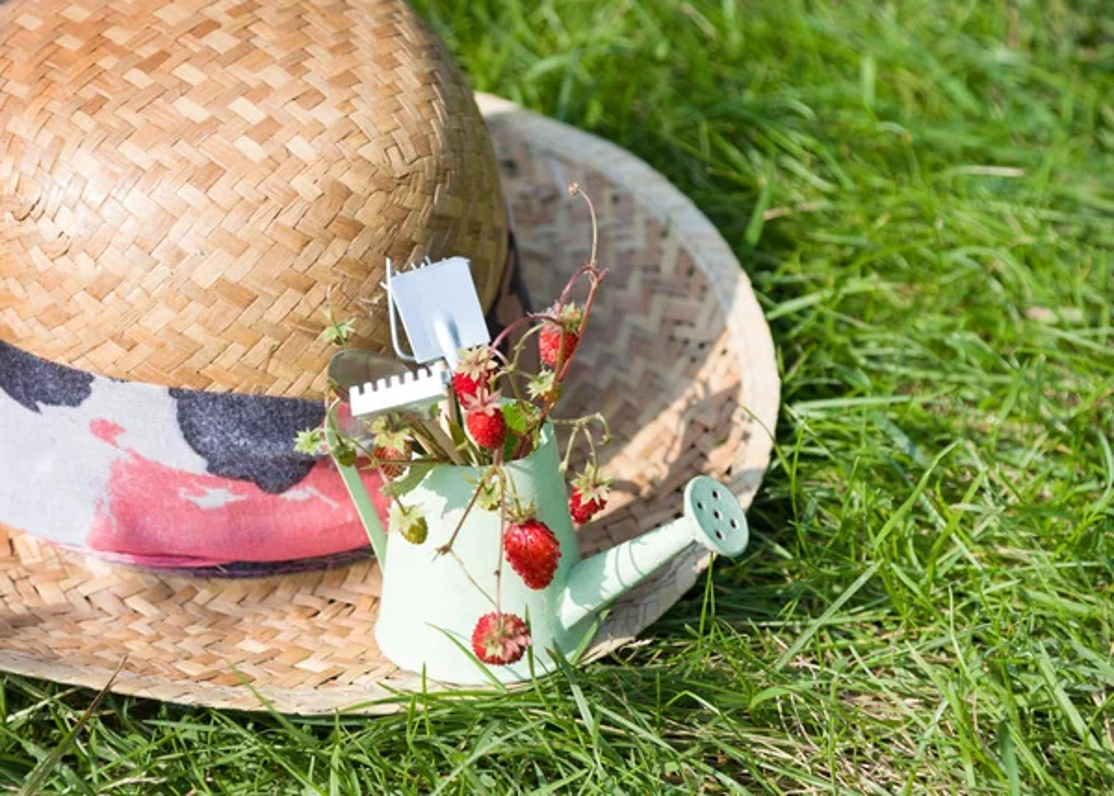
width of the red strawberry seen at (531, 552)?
1.4 cm

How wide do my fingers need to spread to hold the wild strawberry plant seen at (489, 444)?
7.7 cm

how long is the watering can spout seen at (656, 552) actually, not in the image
5.7 cm

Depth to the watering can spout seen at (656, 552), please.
57.2 cm

